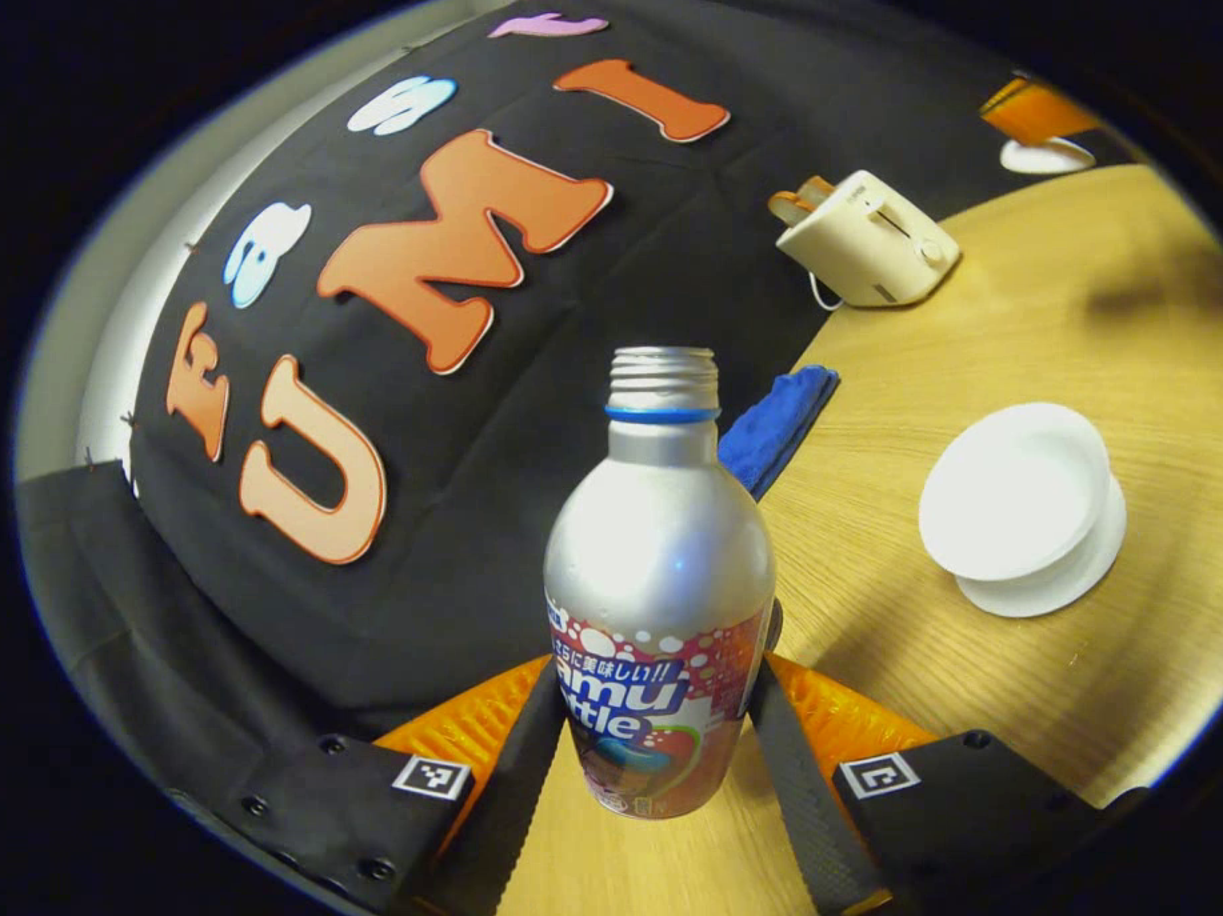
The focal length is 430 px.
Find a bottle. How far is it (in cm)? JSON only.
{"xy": [662, 567], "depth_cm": 8.9}
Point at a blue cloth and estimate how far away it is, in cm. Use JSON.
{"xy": [768, 430], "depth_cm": 41.5}
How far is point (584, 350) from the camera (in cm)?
48.2
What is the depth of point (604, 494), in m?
0.10
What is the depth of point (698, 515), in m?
0.09
